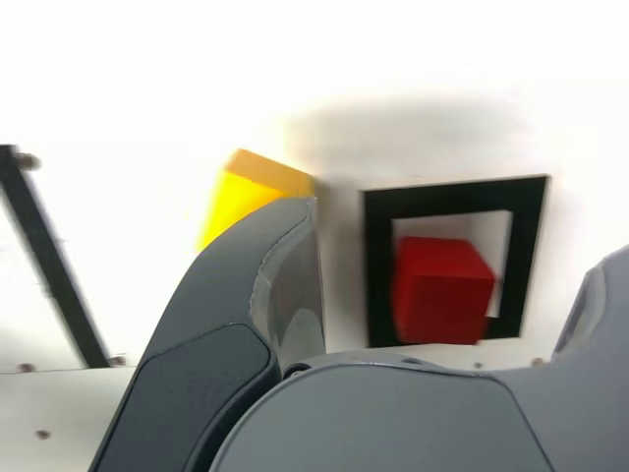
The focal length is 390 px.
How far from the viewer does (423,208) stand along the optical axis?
0.204 meters

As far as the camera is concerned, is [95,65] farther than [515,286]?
No

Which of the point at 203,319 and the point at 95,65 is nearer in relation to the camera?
the point at 203,319

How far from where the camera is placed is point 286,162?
194mm

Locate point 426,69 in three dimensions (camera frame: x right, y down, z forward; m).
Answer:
(0.052, -0.077, 0.175)

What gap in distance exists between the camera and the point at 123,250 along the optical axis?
0.216 meters

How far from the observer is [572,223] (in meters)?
0.207

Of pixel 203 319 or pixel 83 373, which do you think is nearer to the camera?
pixel 203 319

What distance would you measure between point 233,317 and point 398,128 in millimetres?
142

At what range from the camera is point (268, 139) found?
0.620 ft

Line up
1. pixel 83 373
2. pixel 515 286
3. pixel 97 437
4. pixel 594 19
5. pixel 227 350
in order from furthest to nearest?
pixel 97 437, pixel 83 373, pixel 515 286, pixel 594 19, pixel 227 350

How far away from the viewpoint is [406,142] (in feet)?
0.620

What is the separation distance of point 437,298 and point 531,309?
88 mm

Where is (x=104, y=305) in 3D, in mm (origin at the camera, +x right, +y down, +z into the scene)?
(-127, 42, 233)

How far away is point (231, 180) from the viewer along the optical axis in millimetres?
157

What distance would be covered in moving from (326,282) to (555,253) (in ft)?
0.428

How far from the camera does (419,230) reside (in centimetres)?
20.9

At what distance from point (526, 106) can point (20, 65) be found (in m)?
0.238

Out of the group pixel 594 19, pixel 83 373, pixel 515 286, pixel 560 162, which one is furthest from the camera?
pixel 83 373

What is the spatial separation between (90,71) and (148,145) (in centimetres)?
4.0

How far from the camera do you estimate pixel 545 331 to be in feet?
0.783

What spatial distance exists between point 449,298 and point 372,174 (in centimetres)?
7.2

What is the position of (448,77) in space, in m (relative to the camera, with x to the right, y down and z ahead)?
(0.063, -0.074, 0.176)
